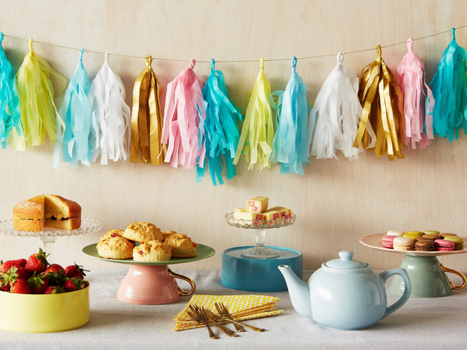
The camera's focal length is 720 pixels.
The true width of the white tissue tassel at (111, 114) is 0.08 m.
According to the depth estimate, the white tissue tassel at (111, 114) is 1.61 m from the camera.
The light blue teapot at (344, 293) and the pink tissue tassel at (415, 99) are 0.56 m apart.
